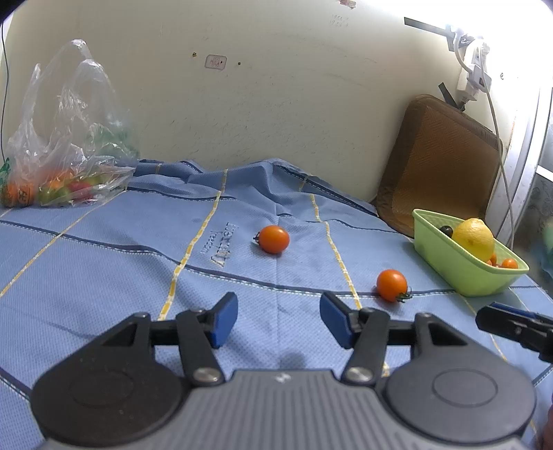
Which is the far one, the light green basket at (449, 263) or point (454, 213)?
point (454, 213)

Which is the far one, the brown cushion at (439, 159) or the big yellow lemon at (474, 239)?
brown cushion

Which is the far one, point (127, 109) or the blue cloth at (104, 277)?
point (127, 109)

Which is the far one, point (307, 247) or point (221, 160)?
point (221, 160)

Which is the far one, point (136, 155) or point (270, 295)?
point (136, 155)

